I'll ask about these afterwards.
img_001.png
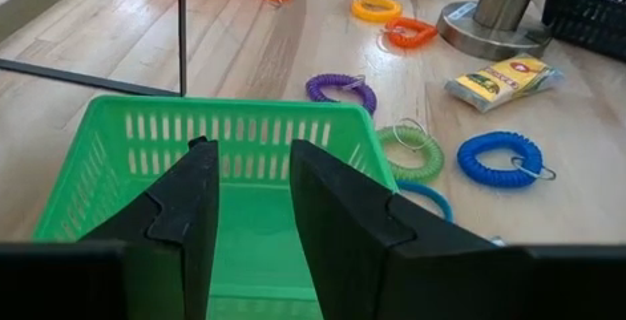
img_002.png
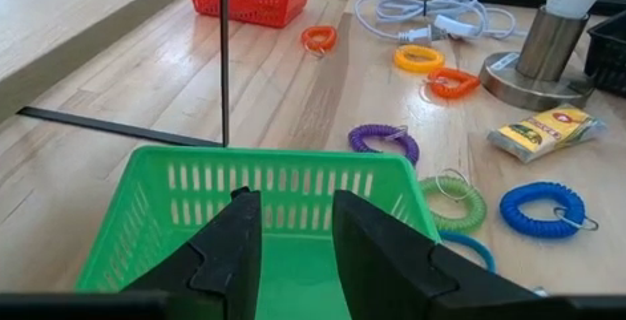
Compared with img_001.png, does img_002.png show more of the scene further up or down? up
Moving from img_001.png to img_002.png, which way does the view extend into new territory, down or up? up
